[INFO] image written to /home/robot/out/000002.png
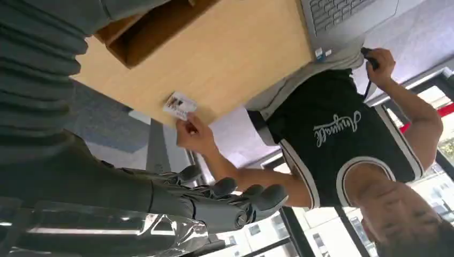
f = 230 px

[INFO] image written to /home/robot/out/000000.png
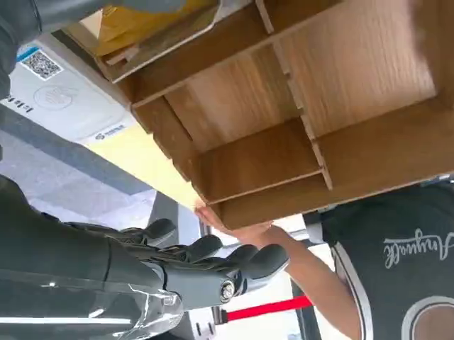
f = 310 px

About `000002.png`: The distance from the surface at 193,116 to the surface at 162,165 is 828mm.
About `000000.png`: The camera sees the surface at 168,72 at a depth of 200mm.
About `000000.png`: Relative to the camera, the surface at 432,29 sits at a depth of 211mm.
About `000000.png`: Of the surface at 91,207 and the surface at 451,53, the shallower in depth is the surface at 451,53.
